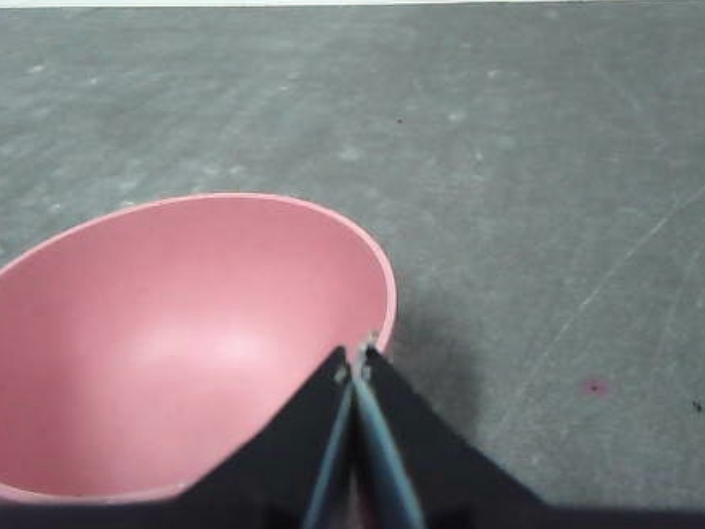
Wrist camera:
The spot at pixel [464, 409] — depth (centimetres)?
That's 28.9 cm.
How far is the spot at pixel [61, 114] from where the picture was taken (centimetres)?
Around 57.3 cm.
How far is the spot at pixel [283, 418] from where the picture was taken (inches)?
I'd say 4.0 in.
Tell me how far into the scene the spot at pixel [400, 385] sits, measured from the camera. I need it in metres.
The depth is 0.114 m.
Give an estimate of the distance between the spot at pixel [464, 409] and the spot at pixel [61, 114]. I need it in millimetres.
They're about 433 mm apart.
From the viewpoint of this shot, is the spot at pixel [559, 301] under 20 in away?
yes
